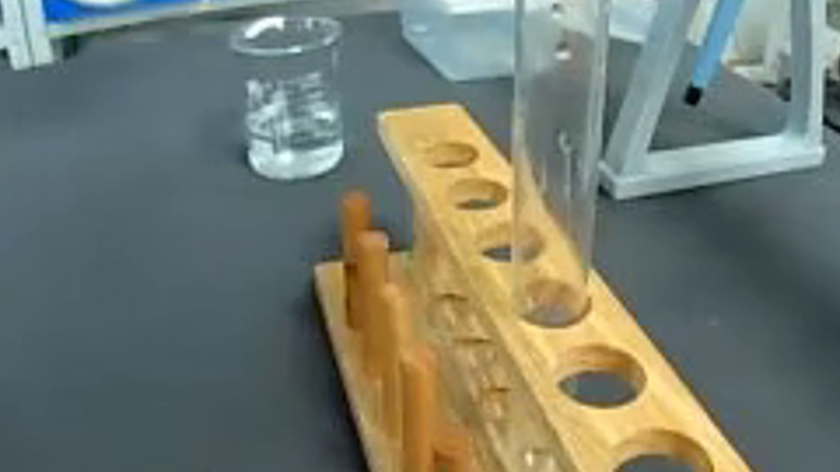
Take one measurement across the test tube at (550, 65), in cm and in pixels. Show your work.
Real span ≈ 1.9 cm
Edge pixels: (516, 65), (604, 66)
Span in the image = sqrt((604 - 516)^2 + (66 - 65)^2) = 88 px
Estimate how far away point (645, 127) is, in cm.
39.9
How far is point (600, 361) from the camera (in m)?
0.182
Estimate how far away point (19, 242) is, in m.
0.363
